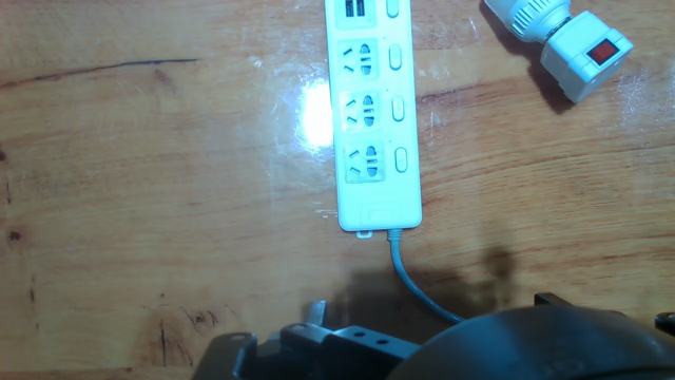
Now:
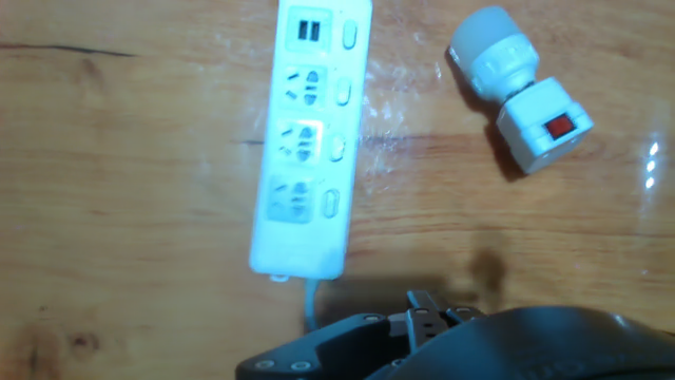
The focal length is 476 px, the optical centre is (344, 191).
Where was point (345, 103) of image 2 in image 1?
[398, 67]
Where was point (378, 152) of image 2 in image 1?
[432, 108]
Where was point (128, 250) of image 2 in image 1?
[225, 234]
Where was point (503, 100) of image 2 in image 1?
[544, 39]
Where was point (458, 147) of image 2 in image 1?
[505, 90]
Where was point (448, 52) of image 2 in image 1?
[483, 4]
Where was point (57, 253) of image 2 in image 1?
[164, 247]
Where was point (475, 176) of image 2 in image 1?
[525, 114]
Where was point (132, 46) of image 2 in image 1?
[196, 52]
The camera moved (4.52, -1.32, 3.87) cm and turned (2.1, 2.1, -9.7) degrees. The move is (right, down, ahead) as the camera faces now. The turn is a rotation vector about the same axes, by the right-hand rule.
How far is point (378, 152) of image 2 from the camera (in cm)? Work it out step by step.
In image 1: (432, 108)
Lens distortion: small
Without the rotation = (432, 108) rotated by (-2.1, -2.1, 9.7) degrees = (425, 141)
Disparity in x = 425 − 378 = 47 px
Pixels from centre = 425 − 344 = 81 px
Depth = (focal length × move right − pixels from centre × move ahead) / disparity = (476 × 4.52 − 81 × 3.87) / 47 = (2151.52 − 313.47) / 47 = 1838.05 / 47 = 39.1 cm
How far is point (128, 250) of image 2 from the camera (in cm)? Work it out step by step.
In image 1: (225, 234)
Lens distortion: small
Without the rotation = (225, 234) rotated by (-2.1, -2.1, 9.7) degrees = (199, 230)
Disparity in x = 199 − 128 = 71 px
Pixels from centre = 199 − 344 = -145 px
Depth = (focal length × move right − pixels from centre × move ahead) / disparity = (476 × 4.52 − (-145) × 3.87) / 71 = (2151.52 − (-561.15)) / 71 = 2712.67 / 71 = 38.2 cm
